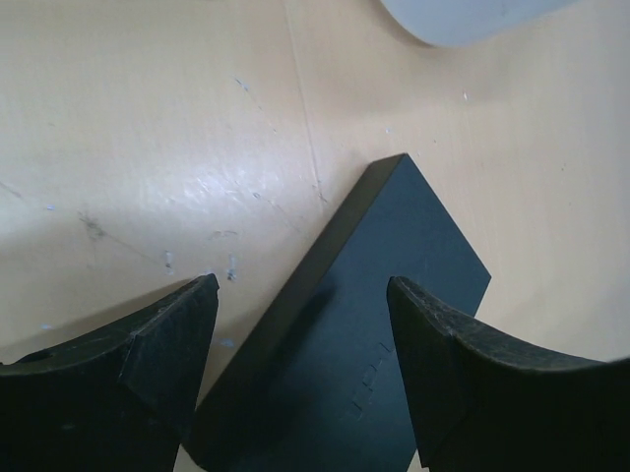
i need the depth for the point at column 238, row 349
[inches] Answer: approx. 6 in
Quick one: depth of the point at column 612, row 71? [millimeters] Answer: approx. 430 mm
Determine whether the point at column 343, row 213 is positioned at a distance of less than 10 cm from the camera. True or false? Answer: false
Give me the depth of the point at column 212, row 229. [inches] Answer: approx. 6 in
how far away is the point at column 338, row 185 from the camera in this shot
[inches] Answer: approx. 8 in
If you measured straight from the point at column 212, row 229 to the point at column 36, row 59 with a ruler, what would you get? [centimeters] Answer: approx. 8 cm
